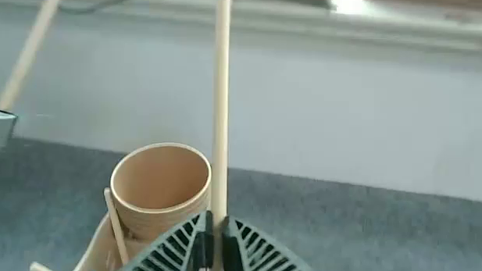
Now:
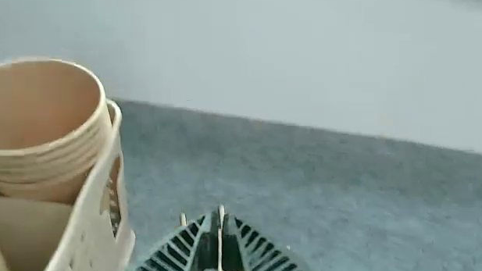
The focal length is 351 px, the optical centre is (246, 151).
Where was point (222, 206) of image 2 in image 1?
hidden
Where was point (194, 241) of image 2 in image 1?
on the gripper
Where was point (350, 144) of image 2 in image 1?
[405, 201]
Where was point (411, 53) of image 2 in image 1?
[455, 119]
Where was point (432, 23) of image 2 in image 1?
[471, 93]
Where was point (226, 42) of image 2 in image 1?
[289, 116]
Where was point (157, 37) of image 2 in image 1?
[233, 115]
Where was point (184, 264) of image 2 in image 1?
on the gripper
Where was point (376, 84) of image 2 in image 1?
[425, 146]
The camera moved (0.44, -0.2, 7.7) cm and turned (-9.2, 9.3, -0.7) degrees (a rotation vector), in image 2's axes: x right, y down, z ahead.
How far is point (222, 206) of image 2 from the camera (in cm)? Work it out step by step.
Match in image 1: hidden, so can't triangulate
Depth by eye ≈ 37.2 cm
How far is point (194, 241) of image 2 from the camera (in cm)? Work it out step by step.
Match in image 1: it moves with the camera, so can't triangulate
Depth by eye ≈ 11.0 cm
